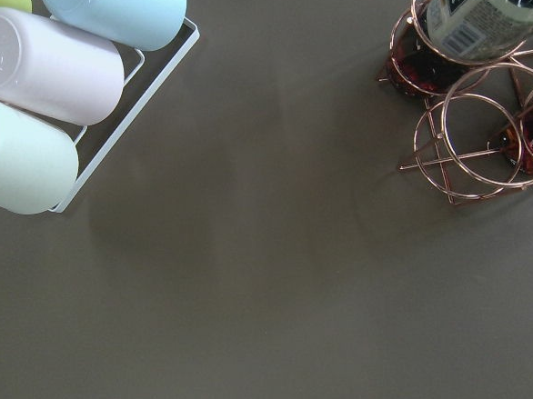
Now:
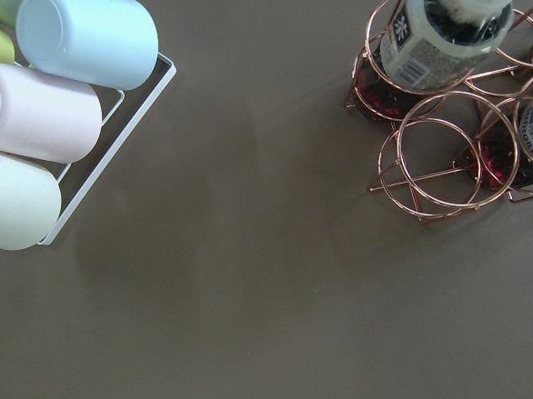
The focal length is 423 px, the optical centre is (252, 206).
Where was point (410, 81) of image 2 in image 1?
[458, 49]
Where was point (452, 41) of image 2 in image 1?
[517, 1]
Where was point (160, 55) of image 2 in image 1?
[185, 19]
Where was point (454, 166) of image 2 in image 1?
[489, 148]
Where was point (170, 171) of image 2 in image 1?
[190, 140]
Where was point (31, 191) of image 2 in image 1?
[48, 151]
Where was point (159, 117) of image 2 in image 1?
[180, 84]
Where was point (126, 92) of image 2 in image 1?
[148, 54]
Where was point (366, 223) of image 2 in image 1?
[393, 203]
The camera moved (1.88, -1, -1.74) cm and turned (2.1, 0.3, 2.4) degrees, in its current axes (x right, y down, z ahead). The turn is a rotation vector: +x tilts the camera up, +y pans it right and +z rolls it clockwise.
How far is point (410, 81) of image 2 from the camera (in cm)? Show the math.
Match in image 1: (458, 49)
Lens distortion: small
Without the rotation = (458, 49) rotated by (-2.1, -0.3, -2.4) degrees = (446, 59)
Disparity in x = 446 - 410 = 36 px
Pixels from centre = 446 - 252 = 194 px
Depth = (focal length × move right - pixels from centre × move ahead) / disparity = (423 × 1.88 - 194 × (-1.74)) / 36 = (795.24 - (-337.56)) / 36 = 1132.8 / 36 = 31.5 cm
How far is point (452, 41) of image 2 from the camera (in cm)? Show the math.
Match in image 1: (517, 1)
Lens distortion: small
Without the rotation = (517, 1) rotated by (-2.1, -0.3, -2.4) degrees = (501, 10)
Disparity in x = 501 - 452 = 49 px
Pixels from centre = 501 - 252 = 249 px
Depth = (focal length × move right - pixels from centre × move ahead) / disparity = (423 × 1.88 - 249 × (-1.74)) / 49 = (795.24 - (-433.26)) / 49 = 1228.5 / 49 = 25.1 cm
